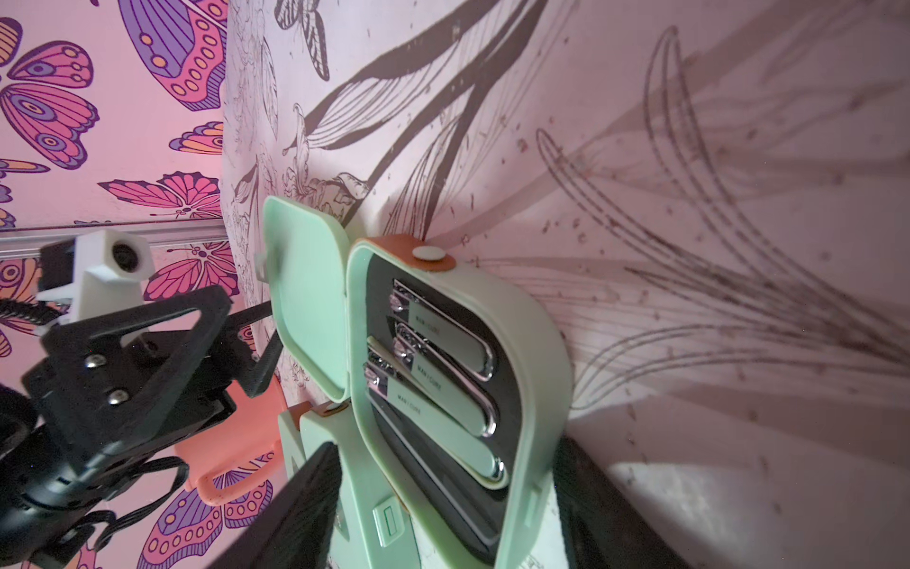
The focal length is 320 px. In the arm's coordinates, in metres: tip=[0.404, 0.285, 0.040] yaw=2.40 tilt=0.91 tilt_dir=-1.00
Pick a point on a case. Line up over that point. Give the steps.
Case: pixel (317, 269)
Spot straight below the gripper: (476, 443)
Offset right in the picture ≈ -0.131 m
Offset up in the picture ≈ 0.029 m
Picture right, in the arm's axes = (cos(yaw), sin(yaw)) = (cos(2.40), sin(2.40)) = (-0.737, 0.675)
Picture up, in the arm's axes = (-sin(yaw), cos(yaw)) = (-0.675, -0.737)
Move = offset right × picture right + offset up × picture up = -0.131 × (-0.737, 0.675) + 0.029 × (-0.675, -0.737) = (0.077, -0.110) m
Target = tip + move = (0.404, 0.285) + (0.077, -0.110) = (0.481, 0.175) m
Length of the move = √(0.077² + (-0.110)²) = 0.134 m
Already lined up (within 0.02 m)? 0.134 ≥ 0.02, so no
